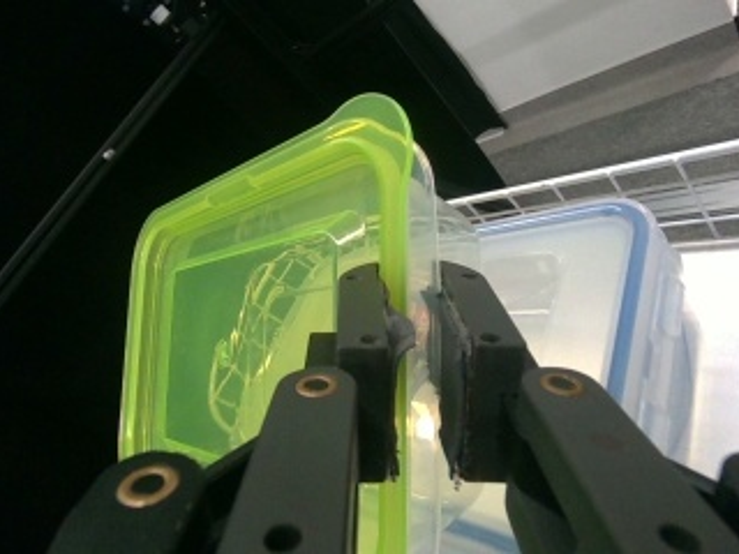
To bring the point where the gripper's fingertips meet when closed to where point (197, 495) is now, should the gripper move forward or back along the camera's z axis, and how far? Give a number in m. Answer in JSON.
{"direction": "back", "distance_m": 0.056}

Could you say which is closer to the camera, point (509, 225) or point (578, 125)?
point (509, 225)

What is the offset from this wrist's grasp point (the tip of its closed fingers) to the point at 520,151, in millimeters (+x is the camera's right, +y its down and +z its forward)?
(525, -451, 1662)

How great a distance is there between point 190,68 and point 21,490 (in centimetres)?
96.4

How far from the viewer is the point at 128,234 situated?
1102mm

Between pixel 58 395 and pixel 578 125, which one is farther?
pixel 578 125

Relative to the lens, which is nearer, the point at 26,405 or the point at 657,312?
the point at 657,312

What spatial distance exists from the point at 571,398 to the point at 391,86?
1.508 m

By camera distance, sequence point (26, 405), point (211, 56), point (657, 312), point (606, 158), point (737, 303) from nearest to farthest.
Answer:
point (657, 312) → point (737, 303) → point (26, 405) → point (211, 56) → point (606, 158)

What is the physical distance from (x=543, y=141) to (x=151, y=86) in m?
1.239

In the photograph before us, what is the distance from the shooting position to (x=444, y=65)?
1.708 meters

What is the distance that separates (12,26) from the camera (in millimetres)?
978

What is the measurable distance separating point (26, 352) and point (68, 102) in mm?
519

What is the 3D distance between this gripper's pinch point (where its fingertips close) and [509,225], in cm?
11.1

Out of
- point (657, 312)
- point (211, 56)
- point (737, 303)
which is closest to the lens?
point (657, 312)

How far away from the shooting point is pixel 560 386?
7.4 cm

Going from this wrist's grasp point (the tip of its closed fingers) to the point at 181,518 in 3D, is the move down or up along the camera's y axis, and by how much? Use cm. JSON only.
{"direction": "down", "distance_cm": 1.9}

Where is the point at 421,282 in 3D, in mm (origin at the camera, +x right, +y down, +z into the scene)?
(11, 1, 107)

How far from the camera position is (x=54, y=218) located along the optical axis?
1.002 meters

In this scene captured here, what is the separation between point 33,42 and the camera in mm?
1001

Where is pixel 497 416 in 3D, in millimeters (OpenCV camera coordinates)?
(20, 22, 80)

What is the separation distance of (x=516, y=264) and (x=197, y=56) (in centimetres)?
119.4

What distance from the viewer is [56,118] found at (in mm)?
1021

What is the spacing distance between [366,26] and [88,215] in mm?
845

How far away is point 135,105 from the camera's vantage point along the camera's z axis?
1121 mm

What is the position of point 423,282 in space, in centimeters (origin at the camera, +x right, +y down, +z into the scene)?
(1.1, 0.1, 10.7)

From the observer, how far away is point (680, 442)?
0.169 m
